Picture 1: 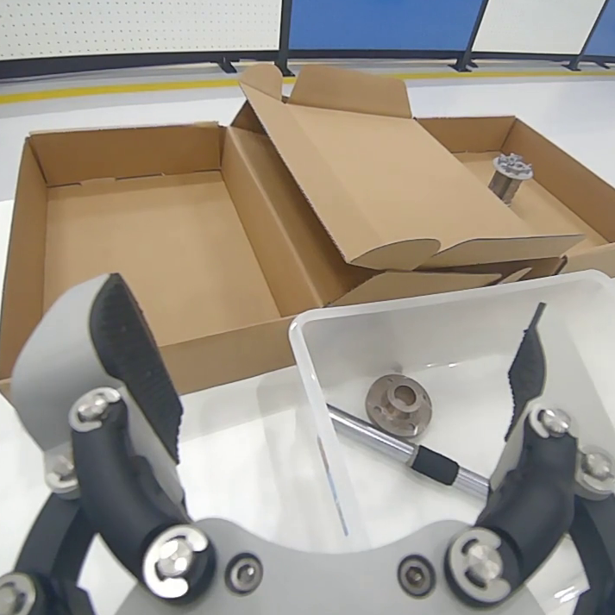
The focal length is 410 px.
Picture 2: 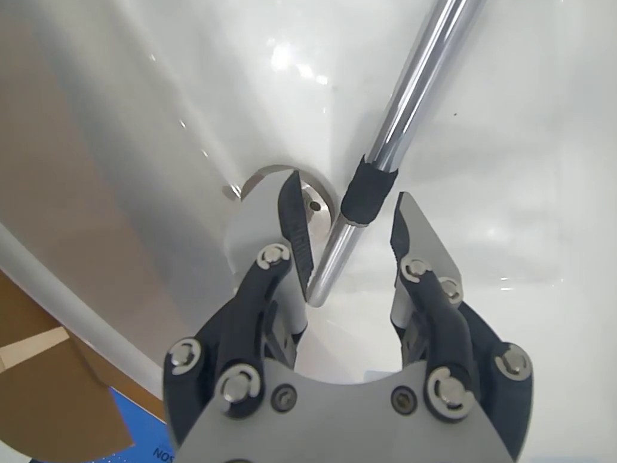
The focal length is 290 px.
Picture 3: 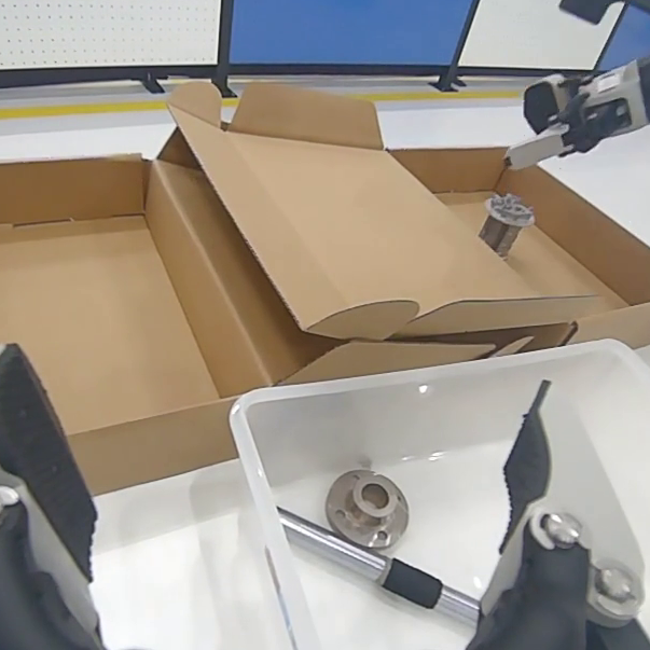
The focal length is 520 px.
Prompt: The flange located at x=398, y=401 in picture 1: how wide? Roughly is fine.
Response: 6 cm

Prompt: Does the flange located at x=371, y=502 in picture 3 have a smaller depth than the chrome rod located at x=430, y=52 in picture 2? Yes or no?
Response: No

